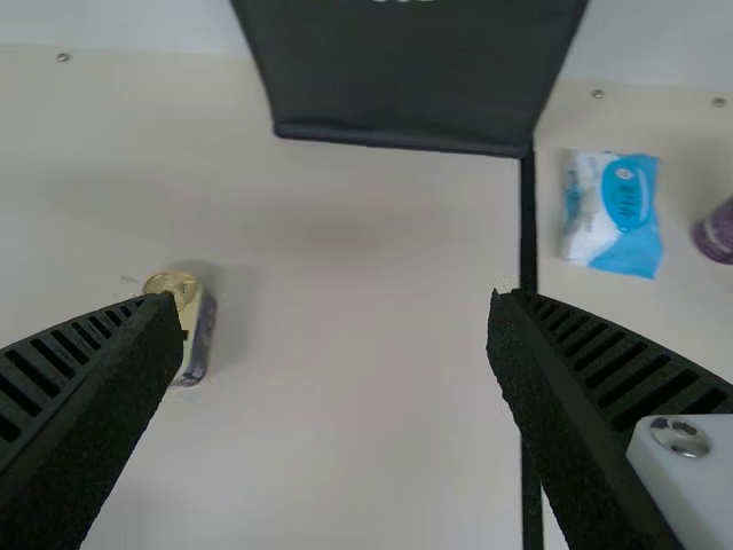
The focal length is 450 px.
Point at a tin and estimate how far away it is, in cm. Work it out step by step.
Position in the image: (198, 332)
Opposite edges: (171, 271), (203, 376)
Size in the image = √((203 − 171)² + (376 − 271)²) = 110 px
Physical size ≈ 10.4 cm
Depth = focal length × physical size / size in the image = 450 × 10.4 / 110 = 42.5 cm
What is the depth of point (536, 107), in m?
0.457
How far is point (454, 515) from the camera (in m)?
0.378
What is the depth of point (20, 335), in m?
0.451
